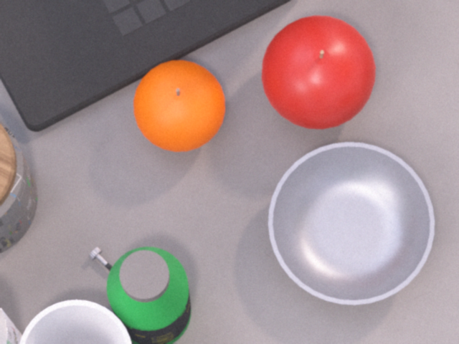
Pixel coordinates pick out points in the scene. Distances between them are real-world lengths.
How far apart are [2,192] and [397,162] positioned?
0.273 metres

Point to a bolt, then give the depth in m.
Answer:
(100, 258), 1.170 m

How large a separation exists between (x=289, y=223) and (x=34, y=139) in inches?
7.45

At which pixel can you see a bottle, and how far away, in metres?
(150, 295), 1.028 metres

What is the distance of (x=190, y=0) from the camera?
1.209 m

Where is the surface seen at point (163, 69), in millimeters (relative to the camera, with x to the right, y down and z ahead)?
(-45, -69, 1156)

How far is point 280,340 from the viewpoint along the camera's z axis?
116.4cm

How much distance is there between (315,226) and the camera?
1.179 meters

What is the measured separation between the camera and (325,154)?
1169 millimetres

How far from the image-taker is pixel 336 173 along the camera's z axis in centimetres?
118.2

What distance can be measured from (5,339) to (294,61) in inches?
10.63

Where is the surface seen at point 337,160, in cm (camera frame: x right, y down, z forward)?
(7.4, -0.8, 117.6)

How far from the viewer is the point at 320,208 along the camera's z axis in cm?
118.2

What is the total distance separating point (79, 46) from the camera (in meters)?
1.201

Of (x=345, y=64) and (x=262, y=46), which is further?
(x=262, y=46)

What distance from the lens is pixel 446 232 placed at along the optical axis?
1182 millimetres

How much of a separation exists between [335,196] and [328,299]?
81mm

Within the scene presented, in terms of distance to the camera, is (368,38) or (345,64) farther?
(368,38)
